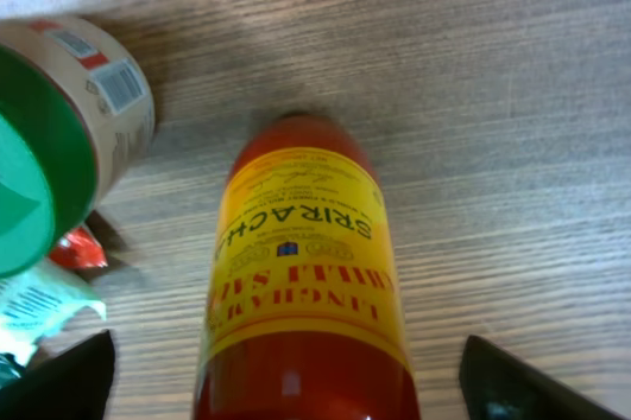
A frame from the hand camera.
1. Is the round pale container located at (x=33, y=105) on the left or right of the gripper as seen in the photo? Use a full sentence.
The side of the gripper that the round pale container located at (x=33, y=105) is on is the left.
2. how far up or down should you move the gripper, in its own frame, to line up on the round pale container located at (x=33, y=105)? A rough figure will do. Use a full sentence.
Measured in the wrist cam image, the round pale container located at (x=33, y=105)'s vertical distance from the end effector's aim line is 6cm up.
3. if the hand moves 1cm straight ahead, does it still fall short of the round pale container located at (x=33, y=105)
yes
